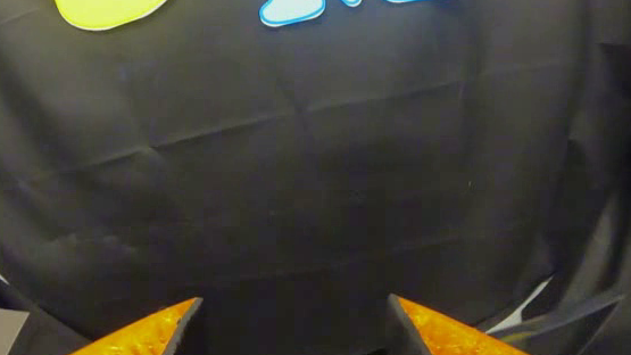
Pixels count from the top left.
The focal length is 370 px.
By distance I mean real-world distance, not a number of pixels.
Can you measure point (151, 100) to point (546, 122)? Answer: 789 mm
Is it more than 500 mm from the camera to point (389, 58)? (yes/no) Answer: yes
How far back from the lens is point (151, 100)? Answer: 628 mm
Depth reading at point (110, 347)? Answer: 96 mm
